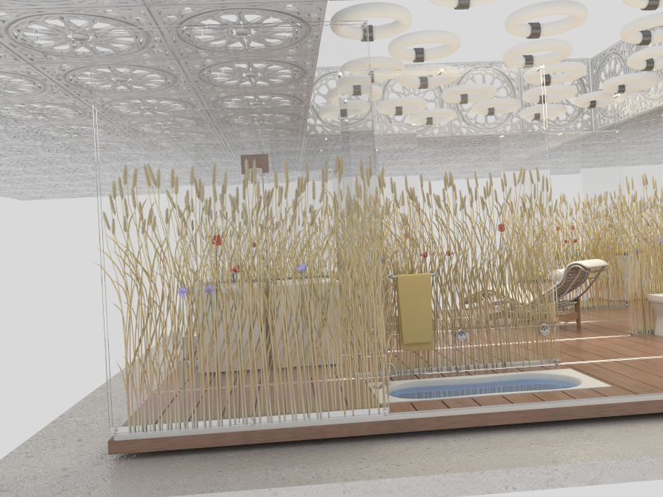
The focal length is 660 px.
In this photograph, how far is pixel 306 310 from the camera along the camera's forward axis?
14.1 feet

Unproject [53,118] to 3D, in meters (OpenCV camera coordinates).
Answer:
(-3.25, -1.52, 7.69)

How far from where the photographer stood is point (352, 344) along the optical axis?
14.1 ft

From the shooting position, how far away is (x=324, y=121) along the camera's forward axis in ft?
14.1

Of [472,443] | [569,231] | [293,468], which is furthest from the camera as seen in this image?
[569,231]

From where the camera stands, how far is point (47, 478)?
3961 mm

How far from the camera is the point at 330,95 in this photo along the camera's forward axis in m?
4.29

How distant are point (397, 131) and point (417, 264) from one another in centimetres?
115

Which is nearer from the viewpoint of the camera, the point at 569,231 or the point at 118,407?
the point at 118,407

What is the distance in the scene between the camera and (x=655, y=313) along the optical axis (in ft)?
23.0

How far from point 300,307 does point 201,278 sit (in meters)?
0.67

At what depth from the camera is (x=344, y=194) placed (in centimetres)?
430

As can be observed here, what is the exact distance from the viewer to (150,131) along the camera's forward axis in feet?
13.8

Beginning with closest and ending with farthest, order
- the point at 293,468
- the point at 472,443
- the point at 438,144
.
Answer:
the point at 293,468 → the point at 472,443 → the point at 438,144

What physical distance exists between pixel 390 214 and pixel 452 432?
1932 mm

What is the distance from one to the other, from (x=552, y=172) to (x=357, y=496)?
7.10m

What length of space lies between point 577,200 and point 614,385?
5.26m

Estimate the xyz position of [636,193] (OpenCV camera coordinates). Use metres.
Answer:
(3.27, -0.59, 7.03)

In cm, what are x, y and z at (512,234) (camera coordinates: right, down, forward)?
(156, -12, 565)

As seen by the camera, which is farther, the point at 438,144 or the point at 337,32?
the point at 438,144

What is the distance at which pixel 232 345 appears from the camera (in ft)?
13.9

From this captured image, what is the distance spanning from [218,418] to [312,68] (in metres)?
2.35

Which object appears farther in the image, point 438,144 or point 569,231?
point 569,231
